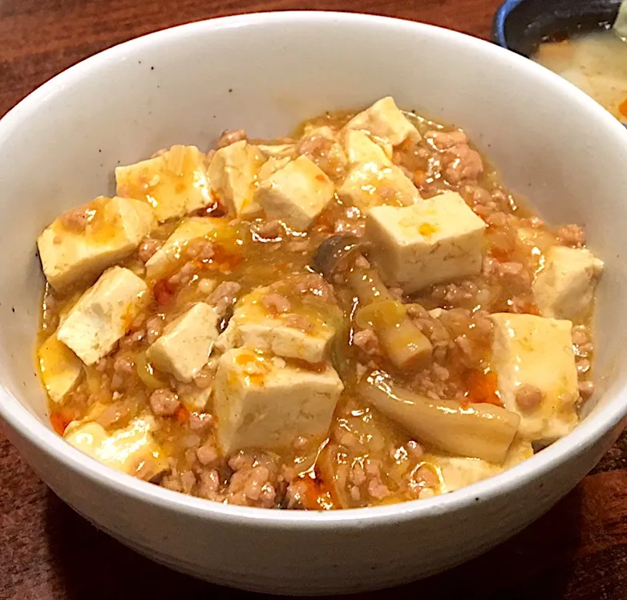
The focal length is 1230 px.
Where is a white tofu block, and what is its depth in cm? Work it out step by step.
Pixel: (270, 401)
Opposite edges: (214, 401), (336, 401)
Size in the image = 336 - 214 = 122 px
Actual size ≈ 2.5 cm
Distance = focal length × actual size / size in the image = 1230 × 2.5 / 122 = 25.2 cm
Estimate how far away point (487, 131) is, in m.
0.322
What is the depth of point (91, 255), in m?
0.285
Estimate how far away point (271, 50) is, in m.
0.321
